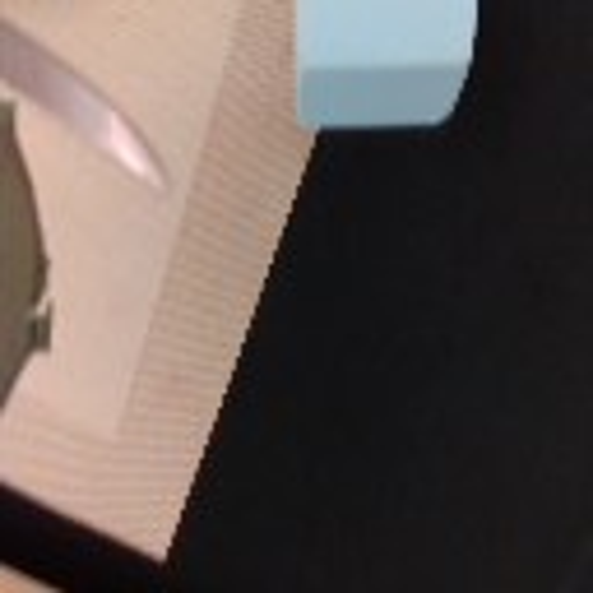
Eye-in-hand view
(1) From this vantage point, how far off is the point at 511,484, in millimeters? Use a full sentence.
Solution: The image puts the point at 511,484 at a depth of 264 mm.
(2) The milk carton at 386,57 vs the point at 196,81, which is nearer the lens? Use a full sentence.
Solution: Of the milk carton at 386,57 and the point at 196,81, the one in front from the camera's view is the milk carton at 386,57.
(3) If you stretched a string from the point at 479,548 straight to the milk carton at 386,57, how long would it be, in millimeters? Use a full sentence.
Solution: The real-world distance between the point at 479,548 and the milk carton at 386,57 is approximately 199 mm.
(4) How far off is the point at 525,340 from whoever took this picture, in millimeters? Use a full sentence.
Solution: Judging by eye, the point at 525,340 is 240 mm from the camera.
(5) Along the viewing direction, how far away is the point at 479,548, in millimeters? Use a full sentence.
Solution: Looking through the camera, the point at 479,548 is about 279 mm away.
